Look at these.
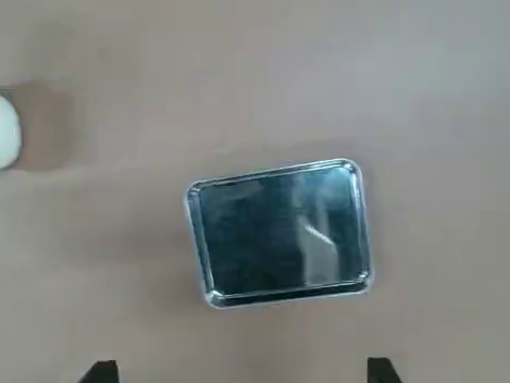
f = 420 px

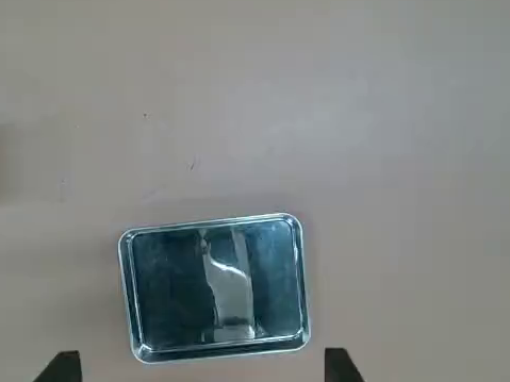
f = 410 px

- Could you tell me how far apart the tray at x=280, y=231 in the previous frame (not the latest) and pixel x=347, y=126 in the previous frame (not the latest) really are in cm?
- Around 18.5 cm.
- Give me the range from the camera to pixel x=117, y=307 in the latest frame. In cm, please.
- Around 60.0 cm.
